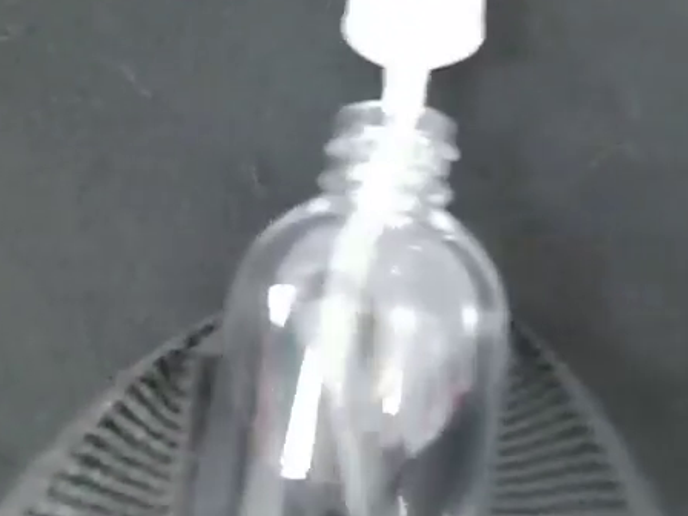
[INFO] the spot at pixel <301, 20> range from camera: 14 cm
[INFO] the spot at pixel <109, 48> distance from lens: 14 cm
[INFO] the spot at pixel <499, 194> distance from viewpoint: 14 cm
[INFO] point-to-point distance the spot at pixel <301, 20>–the spot at pixel <510, 495>: 10 cm
